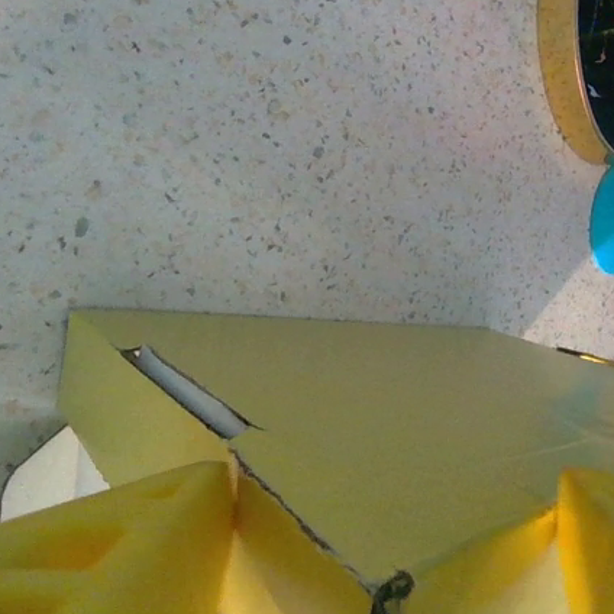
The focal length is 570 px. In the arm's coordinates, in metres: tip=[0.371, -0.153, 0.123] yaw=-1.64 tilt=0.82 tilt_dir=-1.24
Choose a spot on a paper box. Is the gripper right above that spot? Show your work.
Paper box: at (400, 453)
Where the gripper would land: (392, 497)
Offset right in the image ≈ 0.012 m
Offset up in the image ≈ 0.001 m
Image right, in the arm's axes = (cos(yaw), sin(yaw)) = (cos(-1.64), sin(-1.64)) = (-0.069, -0.998)
Image up, in the arm's axes = (-sin(yaw), cos(yaw)) = (0.998, -0.069)
Move = offset right · image right + offset up · image up = 0.012 · (-0.069, -0.998) + 0.001 · (0.998, -0.069) = (0.000, -0.012) m
Target = tip + move = (0.371, -0.153) + (0.000, -0.012) = (0.371, -0.165) m
Distance to move = √(0.000² + (-0.012)²) = 0.012 m
Lined up (within 0.02 m)? 0.012 < 0.02, so yes
